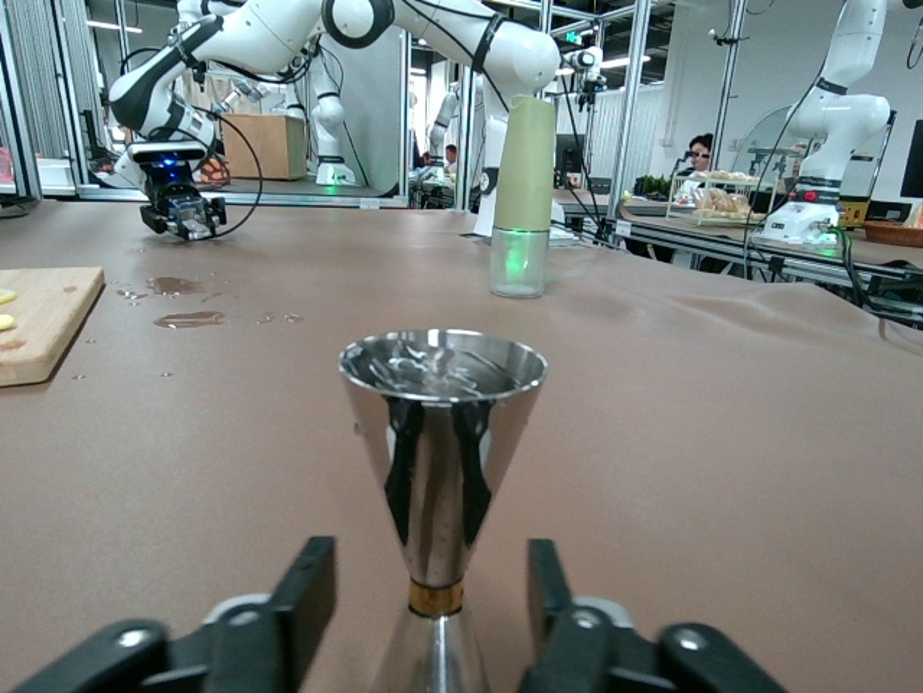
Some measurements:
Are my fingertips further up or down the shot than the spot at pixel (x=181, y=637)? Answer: The fingertips are further up in the shot.
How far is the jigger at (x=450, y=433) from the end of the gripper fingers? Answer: About 74 mm straight-line.
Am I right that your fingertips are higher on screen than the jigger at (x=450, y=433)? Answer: No.
